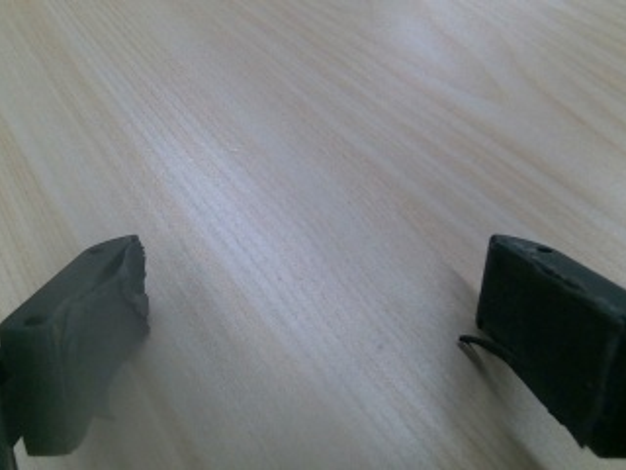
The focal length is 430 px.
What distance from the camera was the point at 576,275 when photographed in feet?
0.250

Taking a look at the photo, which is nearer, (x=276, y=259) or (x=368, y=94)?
(x=276, y=259)

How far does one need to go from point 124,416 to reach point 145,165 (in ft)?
0.225

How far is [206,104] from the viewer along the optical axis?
0.134 m

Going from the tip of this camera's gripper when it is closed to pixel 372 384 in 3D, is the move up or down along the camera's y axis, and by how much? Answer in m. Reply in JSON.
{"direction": "down", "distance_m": 0.026}

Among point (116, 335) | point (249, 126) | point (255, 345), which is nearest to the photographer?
point (116, 335)

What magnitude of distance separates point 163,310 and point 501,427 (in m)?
0.082

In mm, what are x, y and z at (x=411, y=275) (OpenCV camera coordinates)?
(25, 10, 112)

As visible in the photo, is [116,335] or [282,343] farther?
[282,343]

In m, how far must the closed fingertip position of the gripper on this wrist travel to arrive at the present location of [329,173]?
0.030

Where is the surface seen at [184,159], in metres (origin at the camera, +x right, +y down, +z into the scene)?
(-0.038, -0.022, 0.123)

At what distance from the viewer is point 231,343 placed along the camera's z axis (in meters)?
0.100

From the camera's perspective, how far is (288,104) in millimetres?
136

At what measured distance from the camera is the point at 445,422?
0.096 m

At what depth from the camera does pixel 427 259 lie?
11.5 cm

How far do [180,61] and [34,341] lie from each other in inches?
4.46

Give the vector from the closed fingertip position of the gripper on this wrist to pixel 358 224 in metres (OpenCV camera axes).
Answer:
(0.014, -0.011, 0.005)

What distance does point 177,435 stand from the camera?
0.089m

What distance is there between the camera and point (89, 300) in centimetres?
6.7

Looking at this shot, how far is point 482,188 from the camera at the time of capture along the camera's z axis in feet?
0.415

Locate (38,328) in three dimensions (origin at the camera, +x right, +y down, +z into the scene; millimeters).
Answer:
(-40, 14, 58)

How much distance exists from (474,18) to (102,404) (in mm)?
174

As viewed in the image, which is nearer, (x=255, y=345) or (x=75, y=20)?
(x=255, y=345)

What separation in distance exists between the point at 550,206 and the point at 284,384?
0.089 metres

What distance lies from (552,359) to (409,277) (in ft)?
0.133

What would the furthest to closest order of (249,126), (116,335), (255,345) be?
(249,126)
(255,345)
(116,335)

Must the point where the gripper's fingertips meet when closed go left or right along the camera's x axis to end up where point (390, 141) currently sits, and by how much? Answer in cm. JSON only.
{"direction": "right", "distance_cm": 2.5}
